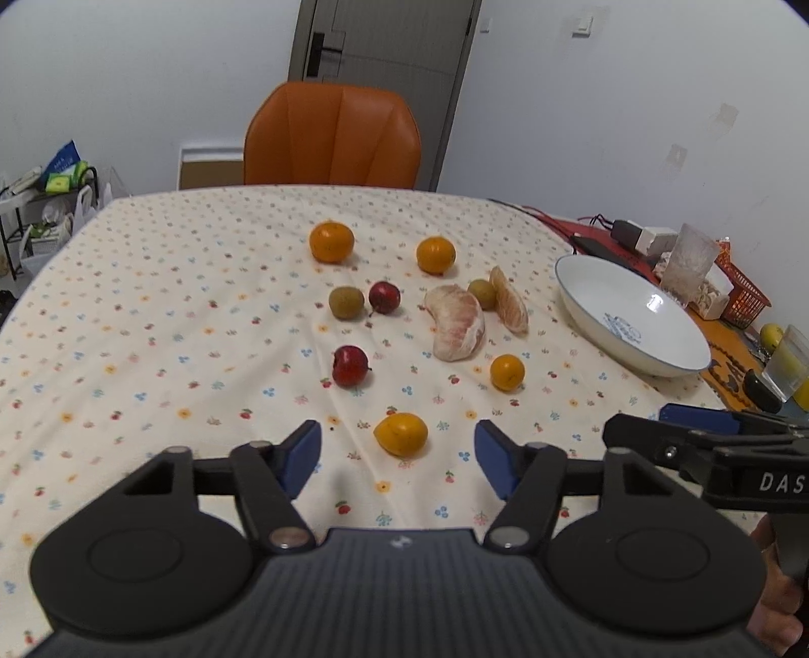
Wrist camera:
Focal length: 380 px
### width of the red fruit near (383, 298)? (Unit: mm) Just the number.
26

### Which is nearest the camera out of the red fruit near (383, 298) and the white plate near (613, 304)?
red fruit

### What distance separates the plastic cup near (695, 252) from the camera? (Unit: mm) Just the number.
421

